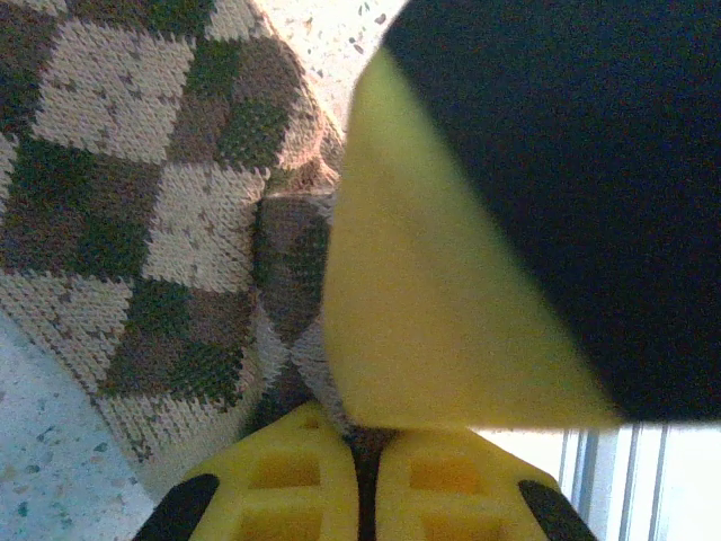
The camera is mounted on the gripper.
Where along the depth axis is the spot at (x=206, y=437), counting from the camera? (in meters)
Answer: 0.093 meters
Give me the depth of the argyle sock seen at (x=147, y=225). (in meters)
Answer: 0.089 meters
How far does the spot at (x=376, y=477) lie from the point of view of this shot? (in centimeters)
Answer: 7.0 centimeters
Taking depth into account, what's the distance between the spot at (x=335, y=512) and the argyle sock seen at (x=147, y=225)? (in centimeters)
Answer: 6.6 centimeters
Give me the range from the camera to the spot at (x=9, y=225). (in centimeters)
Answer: 8.1 centimeters
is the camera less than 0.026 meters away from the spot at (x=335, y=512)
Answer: nope
